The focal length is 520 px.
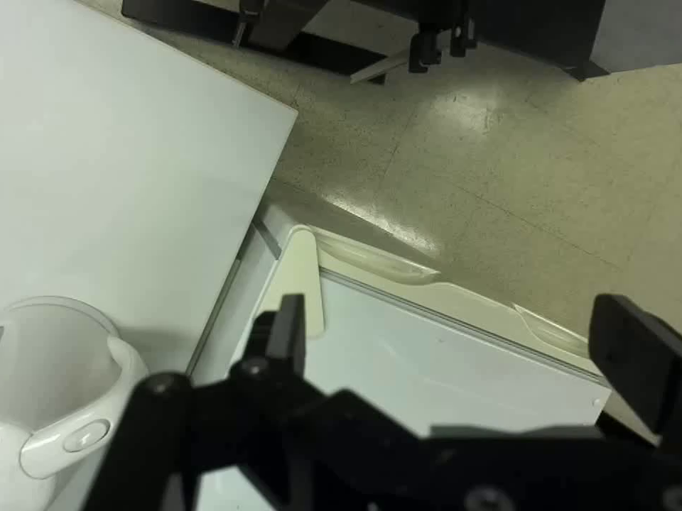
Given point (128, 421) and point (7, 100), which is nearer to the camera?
point (128, 421)

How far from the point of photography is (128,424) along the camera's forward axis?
9.7 cm

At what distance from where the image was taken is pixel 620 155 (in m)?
1.702

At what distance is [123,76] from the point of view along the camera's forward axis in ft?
1.828

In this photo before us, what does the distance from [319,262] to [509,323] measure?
24.5cm

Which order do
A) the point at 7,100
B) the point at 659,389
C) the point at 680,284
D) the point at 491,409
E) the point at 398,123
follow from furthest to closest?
the point at 680,284, the point at 398,123, the point at 491,409, the point at 7,100, the point at 659,389

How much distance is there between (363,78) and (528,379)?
884mm

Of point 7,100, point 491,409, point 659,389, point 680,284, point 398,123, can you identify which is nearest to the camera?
point 659,389

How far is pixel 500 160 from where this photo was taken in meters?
1.592

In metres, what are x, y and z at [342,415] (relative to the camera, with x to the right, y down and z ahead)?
(0.000, 0.029, 0.093)

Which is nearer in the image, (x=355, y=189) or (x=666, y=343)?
(x=666, y=343)

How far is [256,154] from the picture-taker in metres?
0.632

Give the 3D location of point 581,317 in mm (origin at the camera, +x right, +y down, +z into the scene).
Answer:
(845, 218, 1813)

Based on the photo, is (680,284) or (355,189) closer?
(355,189)

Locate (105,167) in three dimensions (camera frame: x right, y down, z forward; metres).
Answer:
(-0.260, -0.097, 0.584)

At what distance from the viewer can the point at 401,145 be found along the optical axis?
1502 mm

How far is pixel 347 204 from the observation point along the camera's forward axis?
1503 millimetres

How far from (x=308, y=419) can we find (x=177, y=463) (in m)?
0.023

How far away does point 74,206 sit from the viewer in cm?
58.9

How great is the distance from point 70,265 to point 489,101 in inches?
50.61

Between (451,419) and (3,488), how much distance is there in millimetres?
452

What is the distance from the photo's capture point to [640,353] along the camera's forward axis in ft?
0.439

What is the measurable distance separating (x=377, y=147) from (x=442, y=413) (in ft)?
3.281
